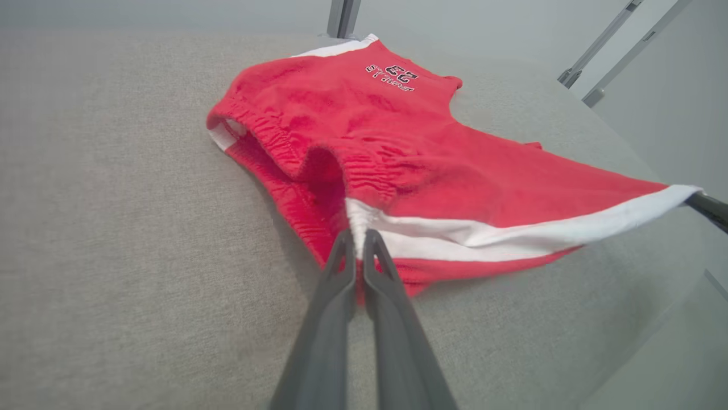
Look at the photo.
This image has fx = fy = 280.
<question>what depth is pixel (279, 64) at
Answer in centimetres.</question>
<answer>Roughly 24.3 cm.</answer>
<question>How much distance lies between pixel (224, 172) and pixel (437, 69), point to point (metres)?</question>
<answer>Straight line: 0.347 m.</answer>
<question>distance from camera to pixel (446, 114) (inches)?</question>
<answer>Around 12.3 in.</answer>
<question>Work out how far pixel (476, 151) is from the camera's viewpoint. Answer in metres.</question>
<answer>Around 0.277 m.</answer>
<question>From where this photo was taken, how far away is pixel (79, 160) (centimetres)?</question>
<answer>Looks like 17.5 cm.</answer>
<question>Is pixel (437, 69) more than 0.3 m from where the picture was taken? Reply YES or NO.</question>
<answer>YES</answer>
